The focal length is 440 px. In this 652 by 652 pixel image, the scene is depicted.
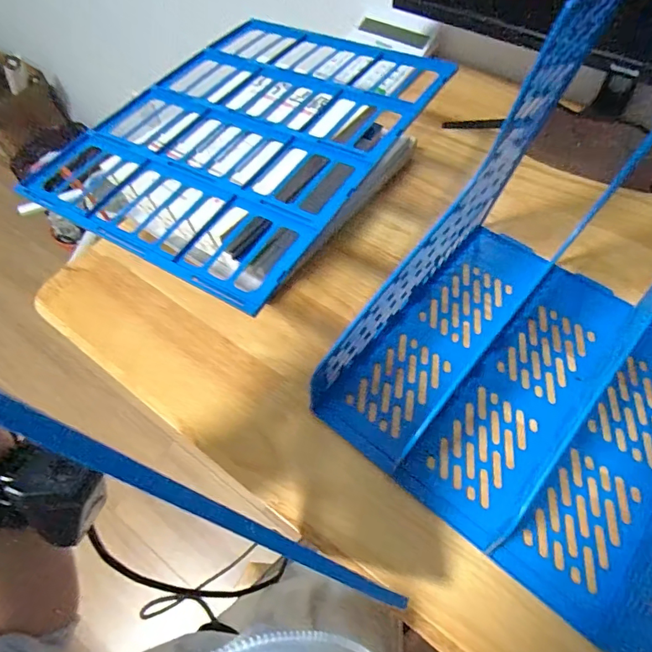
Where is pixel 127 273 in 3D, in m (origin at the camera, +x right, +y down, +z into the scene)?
(-0.202, -0.053, 0.450)

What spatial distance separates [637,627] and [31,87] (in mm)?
1713

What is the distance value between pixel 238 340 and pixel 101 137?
0.214 metres

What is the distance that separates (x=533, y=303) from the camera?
40.4 centimetres

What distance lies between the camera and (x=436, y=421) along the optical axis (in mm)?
355

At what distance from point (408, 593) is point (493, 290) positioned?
0.264 metres

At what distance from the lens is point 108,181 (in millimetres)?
373

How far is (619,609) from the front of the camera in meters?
0.286

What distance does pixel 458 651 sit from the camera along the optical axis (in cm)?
28.2

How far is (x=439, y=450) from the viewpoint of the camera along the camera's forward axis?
344 mm

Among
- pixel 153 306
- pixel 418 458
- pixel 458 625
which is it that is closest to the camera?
pixel 458 625

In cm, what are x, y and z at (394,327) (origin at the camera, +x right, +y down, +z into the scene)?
(6.3, 0.1, 40.1)

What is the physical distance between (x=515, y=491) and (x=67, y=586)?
31.3 centimetres

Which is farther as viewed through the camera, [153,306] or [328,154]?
[153,306]

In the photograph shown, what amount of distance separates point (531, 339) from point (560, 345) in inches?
0.94

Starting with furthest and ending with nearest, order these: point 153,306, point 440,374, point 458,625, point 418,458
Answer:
point 153,306 > point 440,374 > point 418,458 > point 458,625

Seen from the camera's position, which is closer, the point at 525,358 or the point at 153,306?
the point at 525,358

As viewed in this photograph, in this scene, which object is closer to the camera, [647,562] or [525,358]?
[647,562]

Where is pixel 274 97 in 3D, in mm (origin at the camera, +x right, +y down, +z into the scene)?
(-48, -215, 414)

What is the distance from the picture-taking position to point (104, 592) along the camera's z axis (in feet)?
2.318

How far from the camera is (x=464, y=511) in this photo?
32.2 centimetres

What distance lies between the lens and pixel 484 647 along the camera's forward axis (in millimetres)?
283

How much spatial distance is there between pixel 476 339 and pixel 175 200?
0.279m
